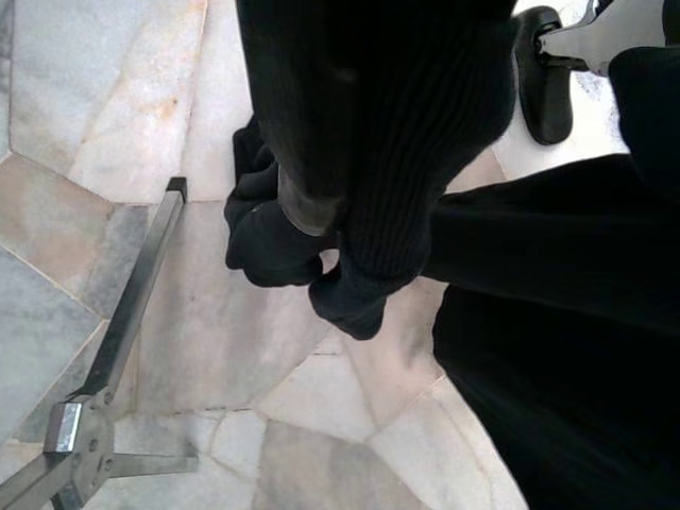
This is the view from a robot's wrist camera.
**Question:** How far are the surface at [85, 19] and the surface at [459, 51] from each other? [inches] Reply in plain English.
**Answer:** The distance is about 26.7 inches.

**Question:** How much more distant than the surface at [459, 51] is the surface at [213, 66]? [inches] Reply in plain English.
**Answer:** The surface at [213, 66] is farther by 20.1 inches.

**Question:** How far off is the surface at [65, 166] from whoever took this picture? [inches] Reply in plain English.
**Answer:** Approximately 22.7 inches.

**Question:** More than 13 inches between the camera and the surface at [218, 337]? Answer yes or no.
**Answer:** Yes

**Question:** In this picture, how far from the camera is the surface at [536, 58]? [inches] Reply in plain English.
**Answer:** That's 22.8 inches.

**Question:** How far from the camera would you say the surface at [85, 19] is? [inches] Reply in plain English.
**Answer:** About 22.2 inches from the camera.

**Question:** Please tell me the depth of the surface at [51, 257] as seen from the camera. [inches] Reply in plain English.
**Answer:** About 23.1 inches from the camera.

